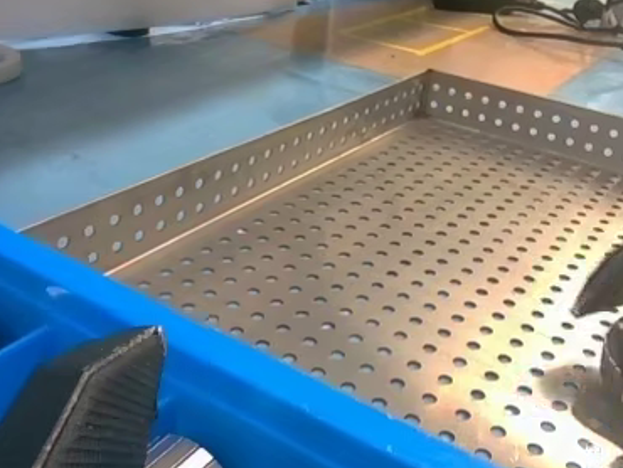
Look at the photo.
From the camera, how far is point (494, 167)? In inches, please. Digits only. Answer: 19.3
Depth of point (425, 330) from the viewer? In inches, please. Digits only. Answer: 12.0
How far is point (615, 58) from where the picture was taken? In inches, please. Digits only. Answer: 32.3
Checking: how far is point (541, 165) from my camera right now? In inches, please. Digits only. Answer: 19.7
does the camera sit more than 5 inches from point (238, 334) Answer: yes
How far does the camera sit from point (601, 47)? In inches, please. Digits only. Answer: 34.3
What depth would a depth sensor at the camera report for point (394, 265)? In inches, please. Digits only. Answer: 13.9
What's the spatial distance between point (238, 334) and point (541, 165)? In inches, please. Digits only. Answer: 12.1
